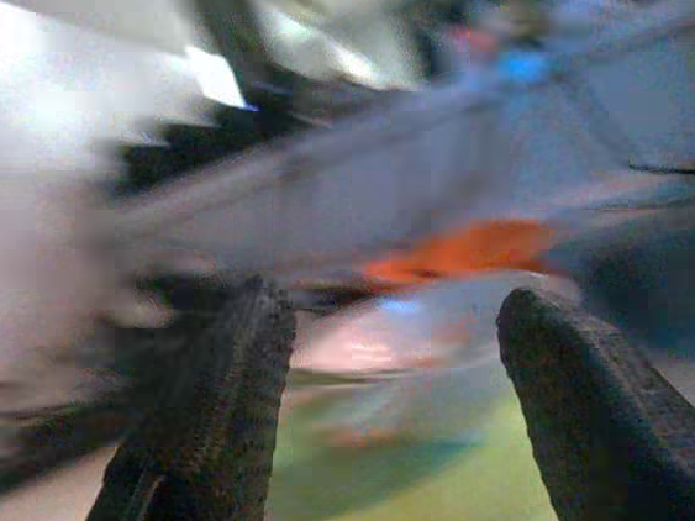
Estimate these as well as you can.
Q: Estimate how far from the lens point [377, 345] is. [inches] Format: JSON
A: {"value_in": 11.8}
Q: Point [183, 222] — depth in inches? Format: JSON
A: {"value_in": 30.1}
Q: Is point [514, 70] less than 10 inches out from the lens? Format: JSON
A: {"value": false}
